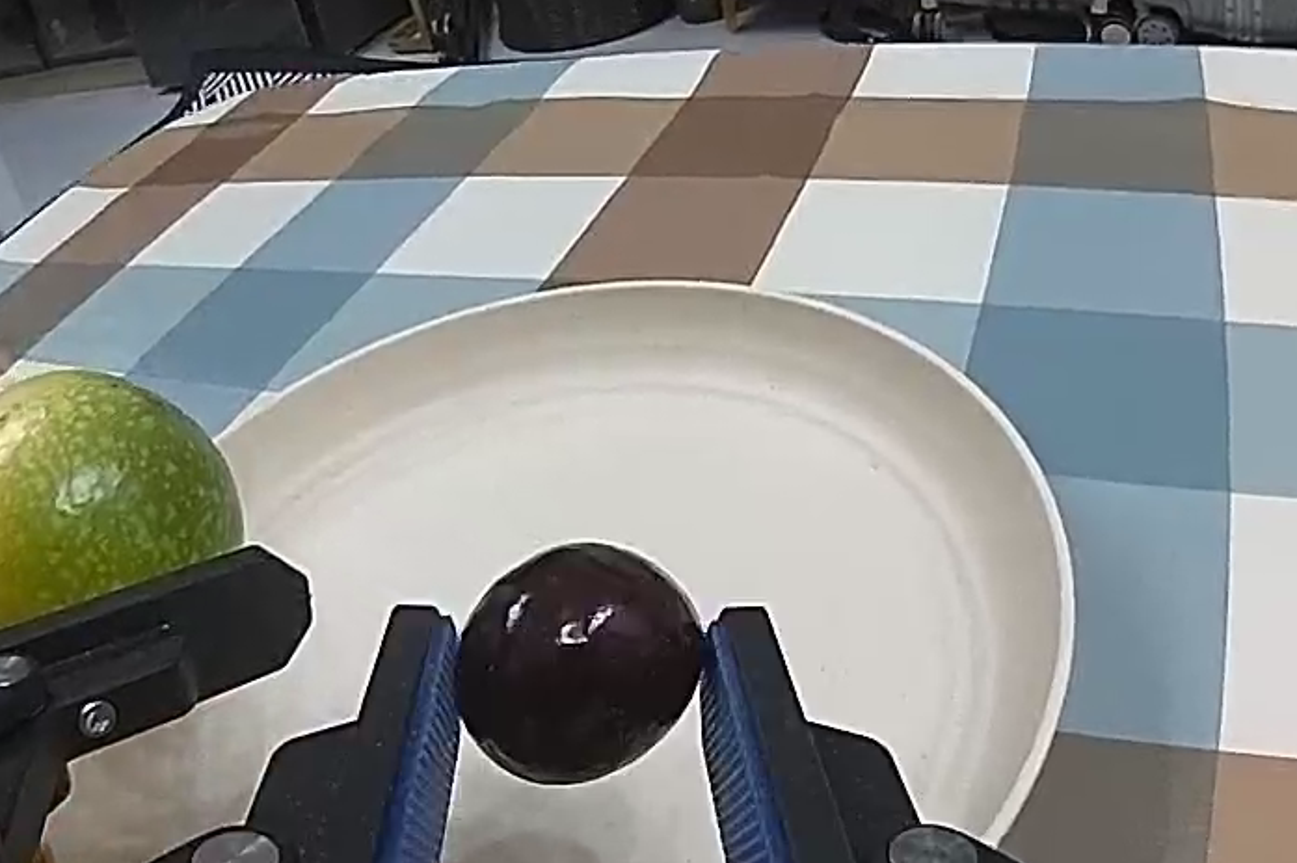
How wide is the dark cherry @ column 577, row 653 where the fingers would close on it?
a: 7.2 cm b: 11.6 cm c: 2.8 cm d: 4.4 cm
c: 2.8 cm
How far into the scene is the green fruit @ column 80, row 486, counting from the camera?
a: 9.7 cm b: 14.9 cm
b: 14.9 cm
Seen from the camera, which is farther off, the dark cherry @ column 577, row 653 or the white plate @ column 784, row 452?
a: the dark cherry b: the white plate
b: the white plate
